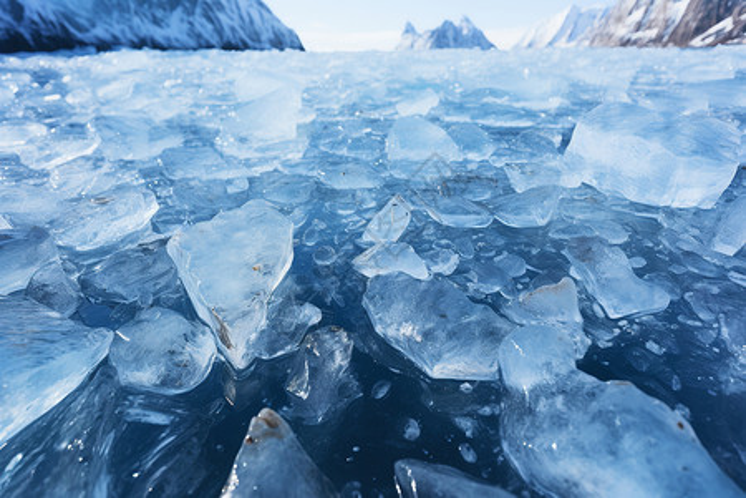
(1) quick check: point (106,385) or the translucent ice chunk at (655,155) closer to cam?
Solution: point (106,385)
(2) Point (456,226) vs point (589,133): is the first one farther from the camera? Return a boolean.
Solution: false
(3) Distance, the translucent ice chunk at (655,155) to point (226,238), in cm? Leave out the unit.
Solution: 171
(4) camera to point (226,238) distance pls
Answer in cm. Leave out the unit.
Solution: 134
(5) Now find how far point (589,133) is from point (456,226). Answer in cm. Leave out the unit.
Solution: 87
